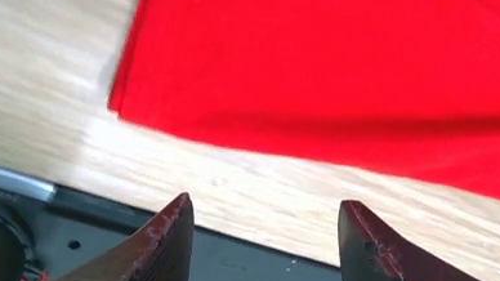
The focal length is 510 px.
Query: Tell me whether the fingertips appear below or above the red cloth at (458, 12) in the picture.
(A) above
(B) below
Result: B
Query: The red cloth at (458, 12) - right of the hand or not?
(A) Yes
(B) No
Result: A
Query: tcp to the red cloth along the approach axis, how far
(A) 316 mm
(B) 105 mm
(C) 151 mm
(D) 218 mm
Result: C
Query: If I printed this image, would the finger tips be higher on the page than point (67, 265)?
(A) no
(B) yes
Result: B
